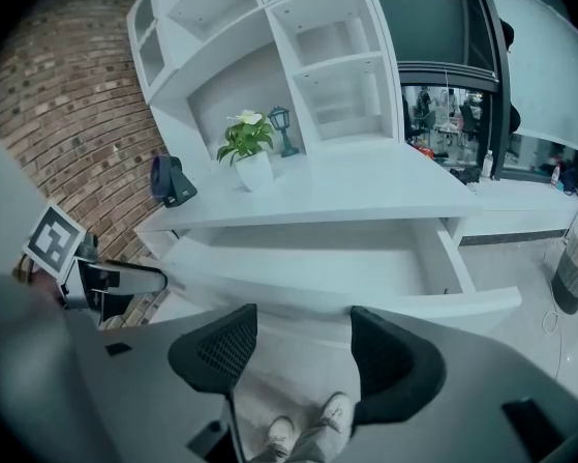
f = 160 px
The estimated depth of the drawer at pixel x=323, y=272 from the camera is 10.2 in.
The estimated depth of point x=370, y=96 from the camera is 18.9 in.
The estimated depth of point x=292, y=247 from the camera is 13.4 in.
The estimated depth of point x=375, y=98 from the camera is 18.6 in.
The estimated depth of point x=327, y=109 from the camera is 23.0 in.
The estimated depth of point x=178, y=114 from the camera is 26.6 in.
